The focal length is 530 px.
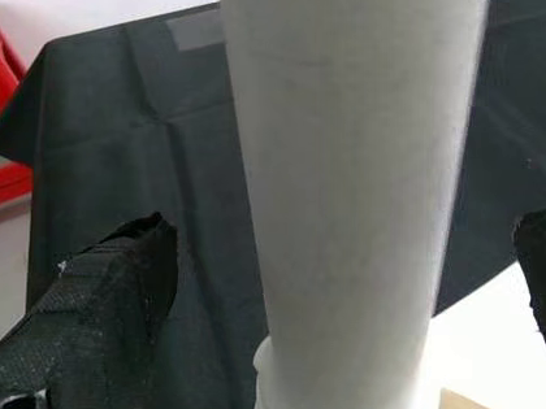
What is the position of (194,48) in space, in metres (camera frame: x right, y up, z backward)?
(-0.060, 0.121, -0.404)

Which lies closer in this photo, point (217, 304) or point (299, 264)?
point (299, 264)

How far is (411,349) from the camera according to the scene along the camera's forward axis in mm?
116

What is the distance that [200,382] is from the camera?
21.1cm

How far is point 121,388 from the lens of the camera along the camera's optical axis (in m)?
0.078

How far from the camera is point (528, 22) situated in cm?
39.2

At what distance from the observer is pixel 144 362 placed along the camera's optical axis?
86 mm

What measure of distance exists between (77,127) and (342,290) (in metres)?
0.289

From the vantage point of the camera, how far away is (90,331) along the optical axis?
0.070 metres

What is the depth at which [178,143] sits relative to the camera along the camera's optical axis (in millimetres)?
322

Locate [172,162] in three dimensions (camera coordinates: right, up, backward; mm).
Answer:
(-58, 25, -310)

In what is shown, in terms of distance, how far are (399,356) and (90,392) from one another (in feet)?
0.225

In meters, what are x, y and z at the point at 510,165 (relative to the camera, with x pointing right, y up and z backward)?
(0.131, 0.022, -0.283)

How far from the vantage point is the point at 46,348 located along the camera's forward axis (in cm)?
6.6

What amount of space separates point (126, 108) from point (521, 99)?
0.257 metres

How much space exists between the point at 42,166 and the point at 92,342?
10.99 inches

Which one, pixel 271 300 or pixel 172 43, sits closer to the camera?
pixel 271 300

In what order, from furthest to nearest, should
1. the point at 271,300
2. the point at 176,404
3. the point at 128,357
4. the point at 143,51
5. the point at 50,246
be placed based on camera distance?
the point at 143,51 → the point at 50,246 → the point at 176,404 → the point at 271,300 → the point at 128,357

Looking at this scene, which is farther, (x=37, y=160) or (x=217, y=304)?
(x=37, y=160)

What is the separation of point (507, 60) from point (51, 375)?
14.52 inches

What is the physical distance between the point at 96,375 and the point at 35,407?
0.011m

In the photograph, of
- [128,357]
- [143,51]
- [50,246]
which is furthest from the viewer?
[143,51]

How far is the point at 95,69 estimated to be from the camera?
39.4 cm
